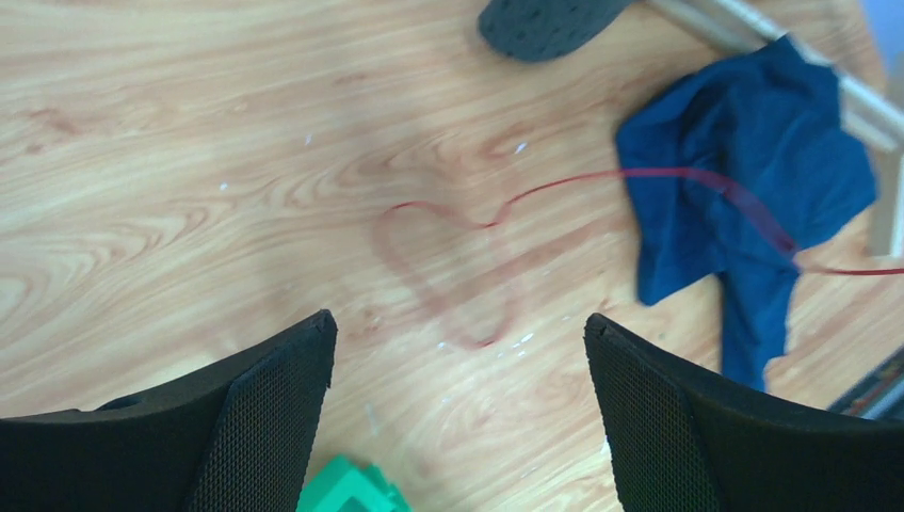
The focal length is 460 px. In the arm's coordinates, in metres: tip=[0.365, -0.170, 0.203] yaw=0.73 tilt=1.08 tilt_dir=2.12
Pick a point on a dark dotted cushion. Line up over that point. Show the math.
Dark dotted cushion: at (535, 31)
Going straight down, the gripper lands at: (374, 329)
Offset right in the picture ≈ 0.083 m
Offset up in the picture ≈ 0.197 m
Picture right, in the arm's axes = (cos(yaw), sin(yaw)) = (cos(0.73), sin(0.73)) = (0.745, 0.667)
Picture up, in the arm's axes = (-sin(yaw), cos(yaw)) = (-0.667, 0.745)
Move = offset right · picture right + offset up · picture up = 0.083 · (0.745, 0.667) + 0.197 · (-0.667, 0.745) = (-0.070, 0.202) m
Target = tip + move = (0.365, -0.170) + (-0.070, 0.202) = (0.295, 0.032) m
Length of the move = √((-0.070)² + 0.202²) = 0.214 m
Lined up before the move (within 0.02 m)? 0.214 ≥ 0.02, so no
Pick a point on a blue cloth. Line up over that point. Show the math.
Blue cloth: at (742, 123)
Going straight down, the gripper lands at: (374, 329)
Offset right in the picture ≈ 0.281 m
Offset up in the picture ≈ 0.175 m
Picture right, in the arm's axes = (cos(yaw), sin(yaw)) = (cos(0.73), sin(0.73)) = (0.745, 0.667)
Picture up, in the arm's axes = (-sin(yaw), cos(yaw)) = (-0.667, 0.745)
Move = offset right · picture right + offset up · picture up = 0.281 · (0.745, 0.667) + 0.175 · (-0.667, 0.745) = (0.093, 0.318) m
Target = tip + move = (0.365, -0.170) + (0.093, 0.318) = (0.458, 0.148) m
Length of the move = √(0.093² + 0.318²) = 0.331 m
Lined up before the move (within 0.02 m)? 0.331 ≥ 0.02, so no
